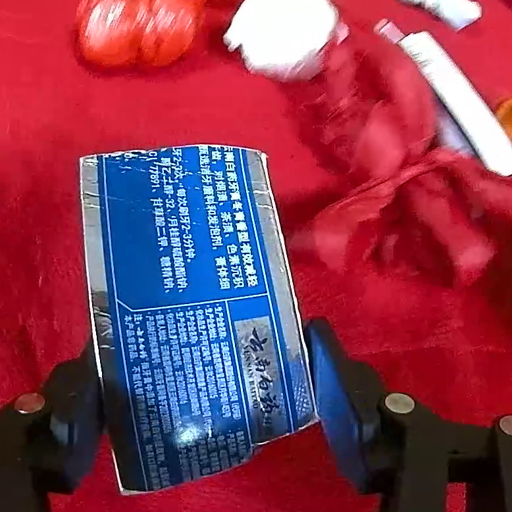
If something struck the red wad on its left as seen in the photo, would the red wad move toward the middle or the edge of the frame?
The middle
If a sonar at the camera pinged, whose echo would come back first, the blue packet seen at <191, 298> or the red wad?
The blue packet
If you slide a card upward over the picture from the bottom, which of the red wad or the blue packet seen at <191, 298> disappears later?
The red wad
Going from the top of the image toward the bottom, which do you get to later: the blue packet seen at <191, 298> or the red wad?
The blue packet
